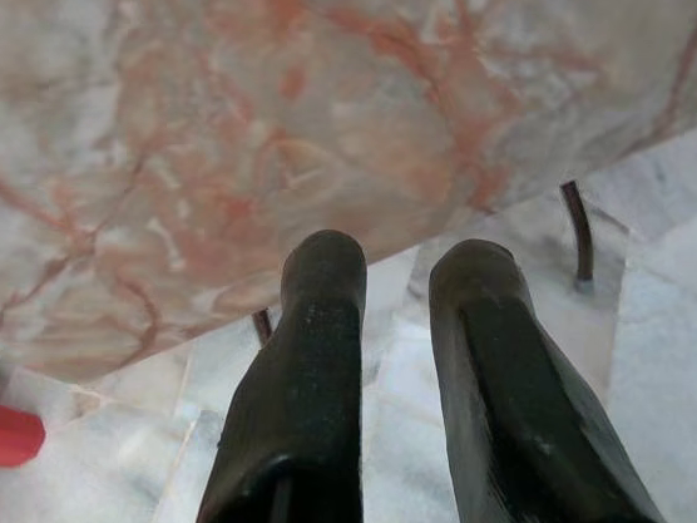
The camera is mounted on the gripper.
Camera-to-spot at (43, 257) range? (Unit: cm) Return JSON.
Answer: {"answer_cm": 40.3}
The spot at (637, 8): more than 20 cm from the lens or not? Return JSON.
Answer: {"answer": true}
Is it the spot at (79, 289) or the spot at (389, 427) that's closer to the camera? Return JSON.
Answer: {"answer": "spot at (79, 289)"}
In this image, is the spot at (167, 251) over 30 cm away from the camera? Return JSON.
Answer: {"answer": true}
